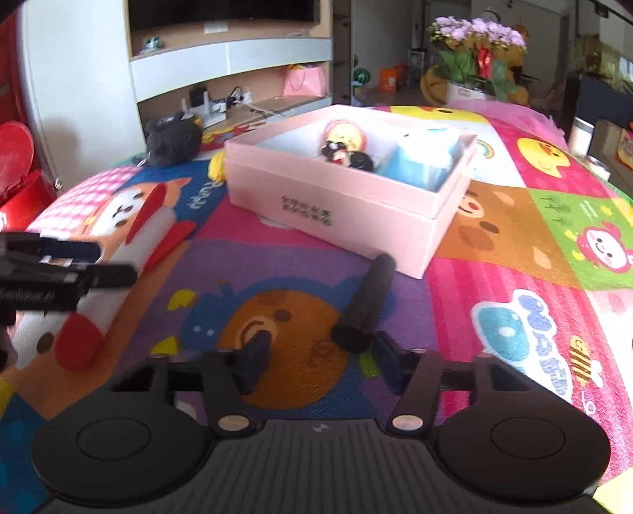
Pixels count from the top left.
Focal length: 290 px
What depth would a depth sensor at the camera report for the black stick seen at [366, 303], in millimetres? No need to be exact. around 169 millimetres
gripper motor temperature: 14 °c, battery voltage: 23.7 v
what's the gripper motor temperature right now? the gripper motor is at 14 °c.
Tell me the distance from the viewpoint to the spot at [397, 89]. Answer in millimetres. No need to be exact. around 3676 millimetres
Guess how far the spot at [472, 212] is from the lens. Answer in millimetres. No need to be exact. around 289 millimetres
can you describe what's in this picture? a black gripper is in front of a bright patchwork mat with cartoon animals, where a dark stick-like object leans near an open pink box holding a few small items, with a flower pot and furniture behind.
does the spot at [522, 227] exceed 120 millimetres in distance from the camera yep
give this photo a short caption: a robot gripper reaches over a colourful cartoon mat with an open box of small items on it.
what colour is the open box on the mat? the open box is pink.
